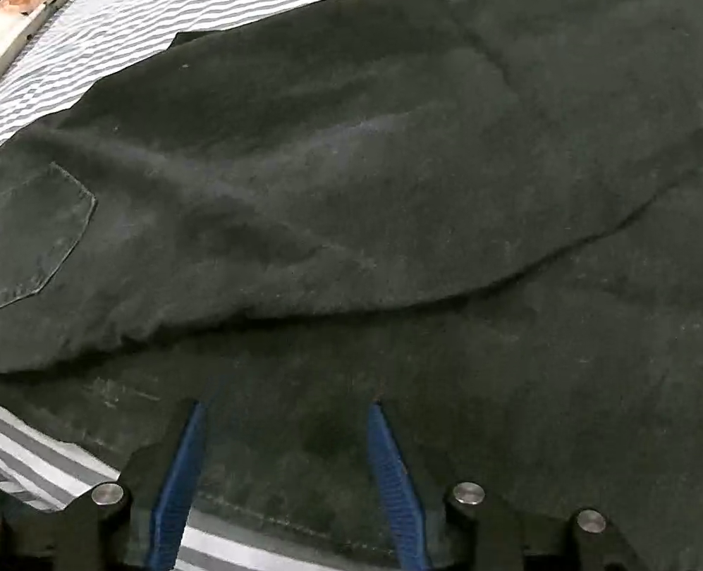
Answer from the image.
- Find the back pocket. Give the pixel, then the depth in millimeters.
- [26, 235], 226 millimeters
- dist point [502, 513] to point [17, 321]? Roughly is fine.
- 261 millimeters
- What's the camera's distance to point [50, 323]? Roughly is fine.
- 193 millimeters
